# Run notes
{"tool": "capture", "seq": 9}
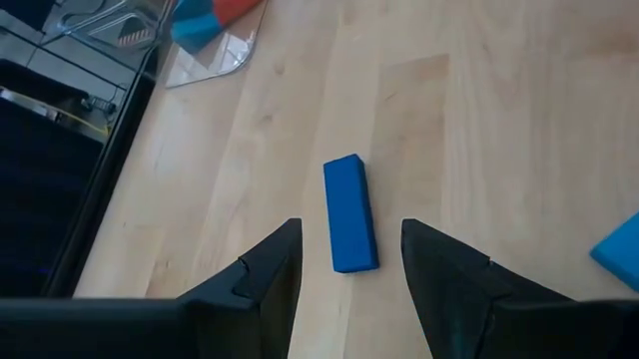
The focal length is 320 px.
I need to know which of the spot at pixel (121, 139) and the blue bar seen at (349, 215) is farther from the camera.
the spot at pixel (121, 139)
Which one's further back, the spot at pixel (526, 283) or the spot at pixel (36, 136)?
the spot at pixel (36, 136)
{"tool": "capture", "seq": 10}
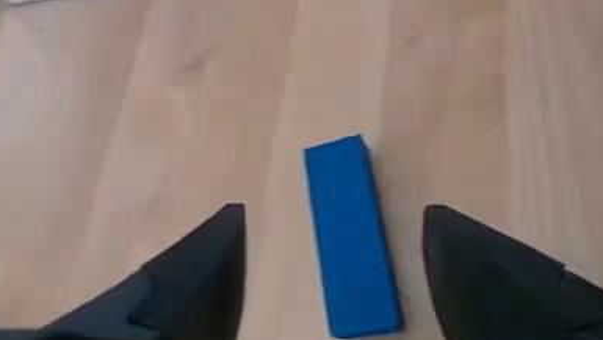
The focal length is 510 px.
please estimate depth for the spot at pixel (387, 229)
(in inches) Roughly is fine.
8 in
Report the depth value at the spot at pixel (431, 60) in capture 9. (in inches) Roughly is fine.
9 in
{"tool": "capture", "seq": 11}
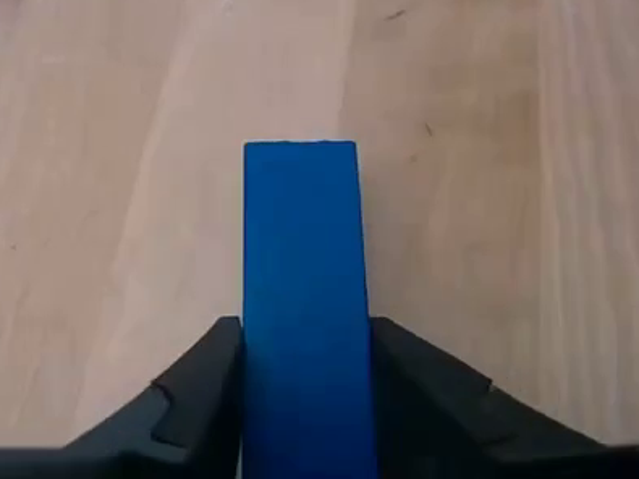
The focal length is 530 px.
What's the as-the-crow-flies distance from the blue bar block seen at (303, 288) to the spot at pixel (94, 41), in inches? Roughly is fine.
4 in
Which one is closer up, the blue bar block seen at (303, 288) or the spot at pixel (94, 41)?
the blue bar block seen at (303, 288)
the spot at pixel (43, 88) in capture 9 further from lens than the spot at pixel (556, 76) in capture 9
yep
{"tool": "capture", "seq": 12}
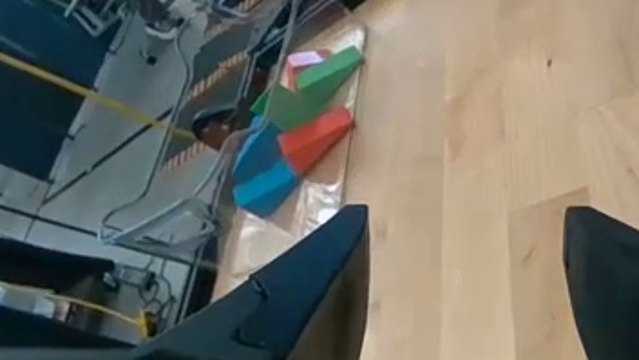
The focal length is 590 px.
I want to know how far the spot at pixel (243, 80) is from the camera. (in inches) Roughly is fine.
24 in
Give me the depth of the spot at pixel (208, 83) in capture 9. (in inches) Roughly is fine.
14 in
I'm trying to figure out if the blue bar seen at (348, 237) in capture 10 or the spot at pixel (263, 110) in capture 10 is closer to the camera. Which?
the blue bar seen at (348, 237) in capture 10
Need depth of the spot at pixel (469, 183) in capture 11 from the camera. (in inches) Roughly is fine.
5 in
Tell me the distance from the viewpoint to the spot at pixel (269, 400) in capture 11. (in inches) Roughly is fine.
4 in
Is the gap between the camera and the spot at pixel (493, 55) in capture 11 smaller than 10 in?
yep
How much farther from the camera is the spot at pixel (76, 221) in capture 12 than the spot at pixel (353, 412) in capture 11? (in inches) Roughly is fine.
157 in
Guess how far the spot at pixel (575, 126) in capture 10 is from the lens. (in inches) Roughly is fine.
7 in
